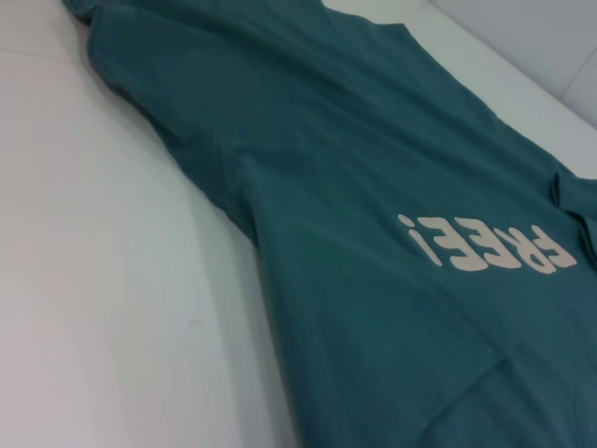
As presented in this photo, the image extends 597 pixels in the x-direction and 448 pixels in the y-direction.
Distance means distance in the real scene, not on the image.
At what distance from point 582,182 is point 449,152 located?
0.490 ft

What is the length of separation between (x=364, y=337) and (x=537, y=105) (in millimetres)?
728

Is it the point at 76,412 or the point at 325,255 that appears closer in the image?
the point at 76,412

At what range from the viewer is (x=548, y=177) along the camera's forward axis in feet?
1.889

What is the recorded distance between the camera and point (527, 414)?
0.918 ft

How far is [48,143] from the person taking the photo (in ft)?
0.974

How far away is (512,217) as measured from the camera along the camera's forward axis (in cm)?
47.2

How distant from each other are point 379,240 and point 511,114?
0.495 m

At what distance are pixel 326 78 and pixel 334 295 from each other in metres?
0.309

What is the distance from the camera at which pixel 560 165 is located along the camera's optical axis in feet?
2.039

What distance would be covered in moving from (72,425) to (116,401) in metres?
0.017

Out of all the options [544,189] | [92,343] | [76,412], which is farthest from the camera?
[544,189]

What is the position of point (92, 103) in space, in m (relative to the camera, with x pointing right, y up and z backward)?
(-0.121, 0.075, -0.346)

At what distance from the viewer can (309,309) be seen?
10.18 inches

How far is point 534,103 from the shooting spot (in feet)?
2.852

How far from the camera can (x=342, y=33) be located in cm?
70.5

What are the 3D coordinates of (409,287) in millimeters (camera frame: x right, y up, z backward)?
(65, -34, -320)

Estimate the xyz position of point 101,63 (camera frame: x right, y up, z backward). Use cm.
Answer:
(-12.5, 10.7, -37.4)

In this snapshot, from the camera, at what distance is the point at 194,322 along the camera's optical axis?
9.58 inches

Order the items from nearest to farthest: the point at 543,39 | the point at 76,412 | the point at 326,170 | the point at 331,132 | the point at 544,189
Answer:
the point at 76,412, the point at 326,170, the point at 331,132, the point at 544,189, the point at 543,39

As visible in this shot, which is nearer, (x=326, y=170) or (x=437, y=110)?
(x=326, y=170)

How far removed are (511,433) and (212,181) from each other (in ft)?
0.647

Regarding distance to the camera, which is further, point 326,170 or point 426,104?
point 426,104
